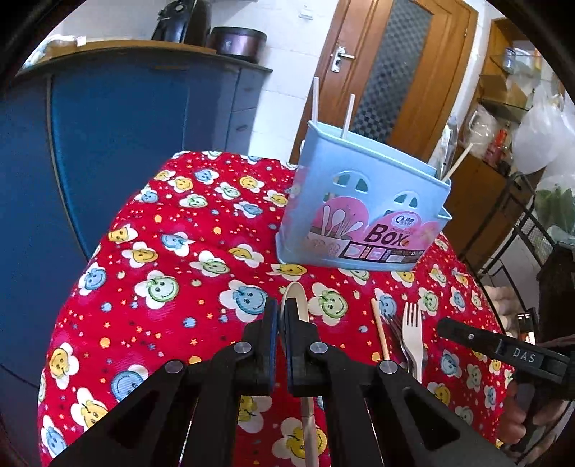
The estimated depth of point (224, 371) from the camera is 61 mm.
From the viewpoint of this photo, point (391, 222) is 194 mm away.
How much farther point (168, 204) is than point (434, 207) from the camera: 74 mm.
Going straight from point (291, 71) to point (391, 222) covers 1324 mm.
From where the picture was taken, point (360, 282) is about 218 mm away.
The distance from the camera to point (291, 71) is 1028 mm.
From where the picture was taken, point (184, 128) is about 620 mm away.
